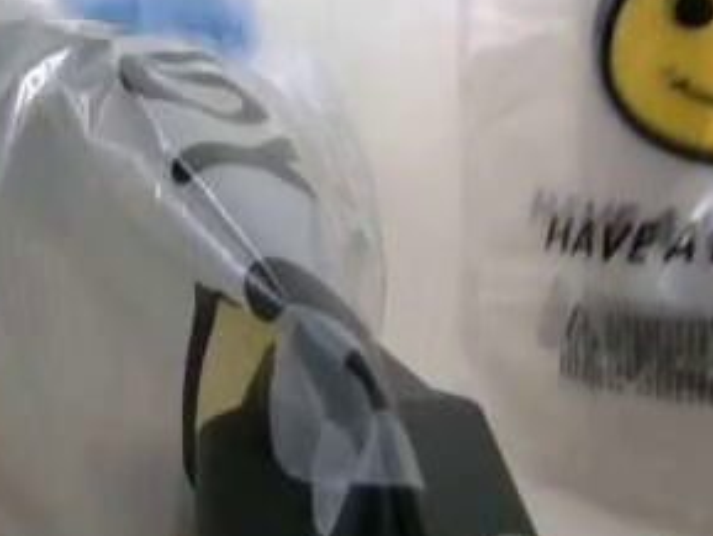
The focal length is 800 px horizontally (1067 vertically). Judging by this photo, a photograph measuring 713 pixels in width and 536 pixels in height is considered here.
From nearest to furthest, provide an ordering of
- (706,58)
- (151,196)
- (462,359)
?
1. (151,196)
2. (706,58)
3. (462,359)

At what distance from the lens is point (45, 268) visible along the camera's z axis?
0.478 feet

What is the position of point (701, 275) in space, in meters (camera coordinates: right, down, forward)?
(0.163, 0.004, 0.411)

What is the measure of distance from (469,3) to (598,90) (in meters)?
0.090

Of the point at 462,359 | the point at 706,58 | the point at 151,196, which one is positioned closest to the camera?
the point at 151,196

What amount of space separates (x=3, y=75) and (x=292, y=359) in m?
0.072

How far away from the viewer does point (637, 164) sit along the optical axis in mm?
422

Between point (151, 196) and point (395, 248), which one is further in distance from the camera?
point (395, 248)

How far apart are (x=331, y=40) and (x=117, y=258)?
0.442 m

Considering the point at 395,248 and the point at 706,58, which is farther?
the point at 395,248

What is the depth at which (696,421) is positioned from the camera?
0.426 meters

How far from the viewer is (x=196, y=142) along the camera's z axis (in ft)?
0.449

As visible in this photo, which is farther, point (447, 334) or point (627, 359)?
point (447, 334)

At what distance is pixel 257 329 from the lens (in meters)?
0.125

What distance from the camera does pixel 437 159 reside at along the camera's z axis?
0.520 metres

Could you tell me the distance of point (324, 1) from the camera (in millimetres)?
564

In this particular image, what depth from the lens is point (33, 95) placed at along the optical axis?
142 mm

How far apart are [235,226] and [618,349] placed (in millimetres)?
352

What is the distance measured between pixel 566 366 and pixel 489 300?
0.058m

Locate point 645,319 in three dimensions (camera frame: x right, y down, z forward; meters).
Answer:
(0.144, 0.021, 0.430)

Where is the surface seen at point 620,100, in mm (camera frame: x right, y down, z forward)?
(127, -60, 423)

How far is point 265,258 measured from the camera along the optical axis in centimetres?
12.6

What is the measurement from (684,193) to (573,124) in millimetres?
60
